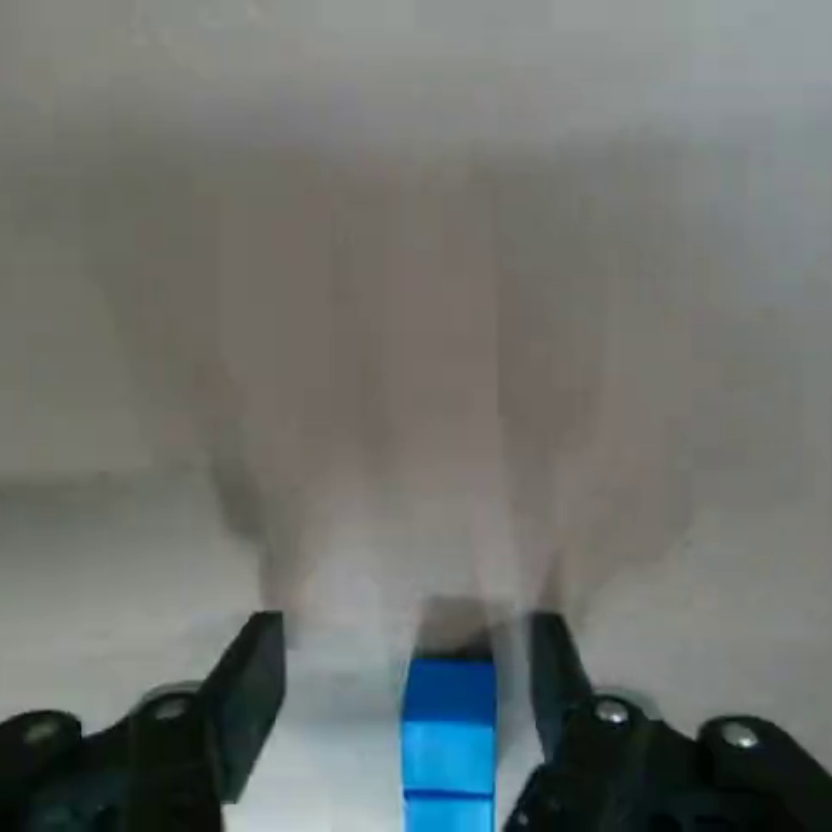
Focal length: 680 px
(1) What gripper opening do I need for the blue cube? Use a full sentence.
Solution: The breadth of the blue cube is about 0.019 m.
(2) For this image, determine the depth of the blue cube. Use a full sentence.
Solution: The blue cube appears at a camera distance of 0.137 m.
